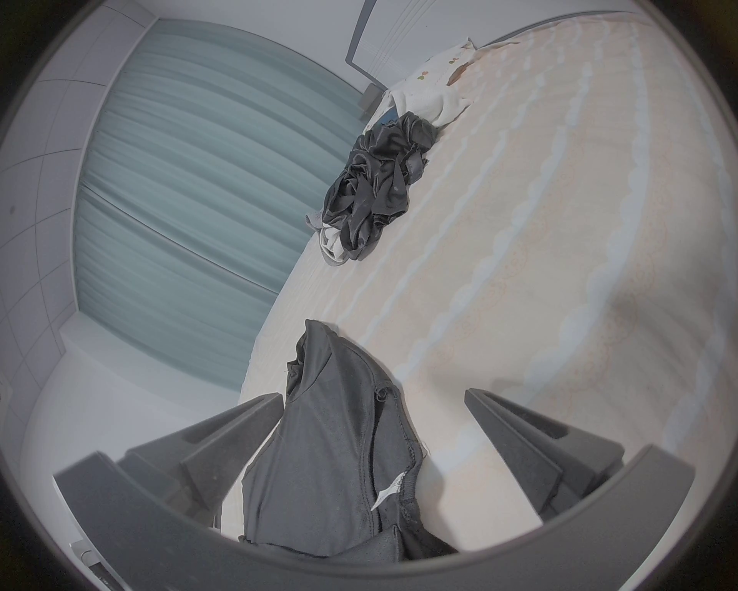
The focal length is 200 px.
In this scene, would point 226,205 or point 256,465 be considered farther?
point 226,205

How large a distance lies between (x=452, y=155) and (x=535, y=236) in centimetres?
21.5

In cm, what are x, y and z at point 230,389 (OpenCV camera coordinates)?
(-170.5, 116.3, 201.3)

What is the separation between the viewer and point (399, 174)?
315 millimetres

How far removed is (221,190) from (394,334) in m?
1.641

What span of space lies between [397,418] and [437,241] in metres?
0.172

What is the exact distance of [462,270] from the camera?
0.159m

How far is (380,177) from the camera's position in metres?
0.321

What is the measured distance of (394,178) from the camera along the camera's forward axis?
318mm

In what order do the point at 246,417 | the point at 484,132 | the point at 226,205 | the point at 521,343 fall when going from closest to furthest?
the point at 246,417
the point at 521,343
the point at 484,132
the point at 226,205

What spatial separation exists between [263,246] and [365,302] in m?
1.453

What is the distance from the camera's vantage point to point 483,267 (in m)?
0.142

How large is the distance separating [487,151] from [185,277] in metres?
2.051

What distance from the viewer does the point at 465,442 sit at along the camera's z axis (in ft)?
0.316

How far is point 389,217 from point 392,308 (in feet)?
0.557

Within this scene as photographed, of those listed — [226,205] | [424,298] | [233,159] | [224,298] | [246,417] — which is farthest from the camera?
[224,298]

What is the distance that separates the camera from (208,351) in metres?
1.693

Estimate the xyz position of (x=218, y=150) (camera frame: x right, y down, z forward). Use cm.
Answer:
(-105.8, -101.8, 99.0)

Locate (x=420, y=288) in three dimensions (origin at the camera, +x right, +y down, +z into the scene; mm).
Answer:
(51, -7, 192)

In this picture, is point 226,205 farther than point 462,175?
Yes

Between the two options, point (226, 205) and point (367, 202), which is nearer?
point (367, 202)

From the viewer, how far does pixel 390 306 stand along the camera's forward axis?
220 millimetres

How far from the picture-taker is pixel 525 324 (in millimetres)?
100
